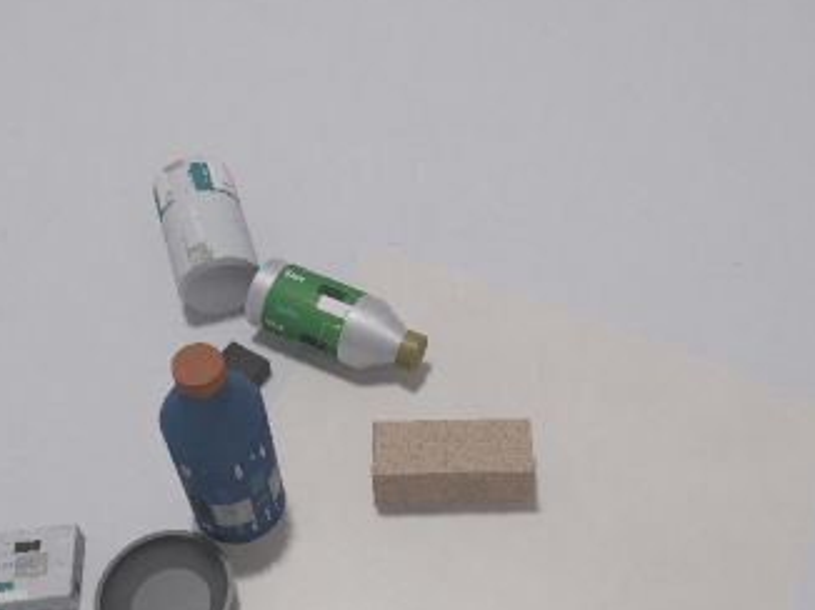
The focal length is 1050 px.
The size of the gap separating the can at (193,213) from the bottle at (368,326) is 0.008 m.
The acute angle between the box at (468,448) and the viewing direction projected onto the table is 89°.
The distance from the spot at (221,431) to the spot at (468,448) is 0.182 m.
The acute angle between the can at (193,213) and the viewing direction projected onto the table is 17°.
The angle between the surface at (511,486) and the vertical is 0°.
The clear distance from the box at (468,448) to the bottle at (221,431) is 0.064 m.
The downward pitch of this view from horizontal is 53°.
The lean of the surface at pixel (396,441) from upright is 90°.
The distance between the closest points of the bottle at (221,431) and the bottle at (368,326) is 0.093 m.
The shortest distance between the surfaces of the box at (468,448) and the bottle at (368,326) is 0.056 m.
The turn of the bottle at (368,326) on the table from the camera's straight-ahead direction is 62°.
